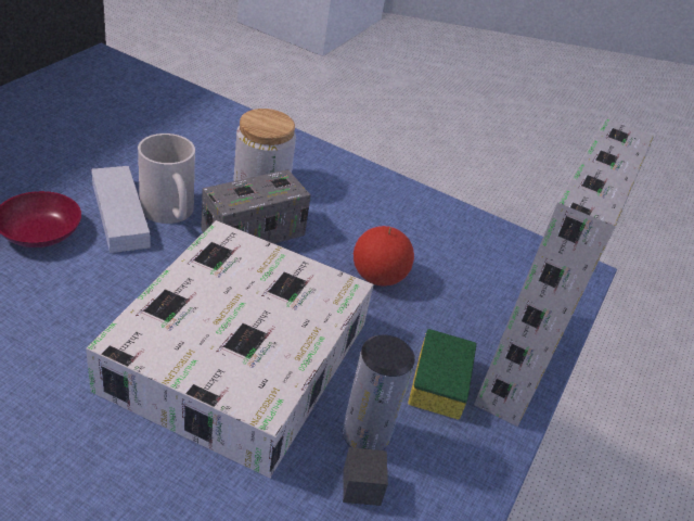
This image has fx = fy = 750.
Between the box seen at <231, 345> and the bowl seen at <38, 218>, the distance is 379 millimeters.
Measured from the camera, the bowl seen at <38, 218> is 991 millimeters away.
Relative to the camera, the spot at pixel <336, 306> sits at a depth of 856 millimeters.
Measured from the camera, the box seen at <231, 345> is 788 millimeters away.
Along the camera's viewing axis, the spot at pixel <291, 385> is 759 millimeters out.
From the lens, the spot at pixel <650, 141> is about 793 millimeters away.
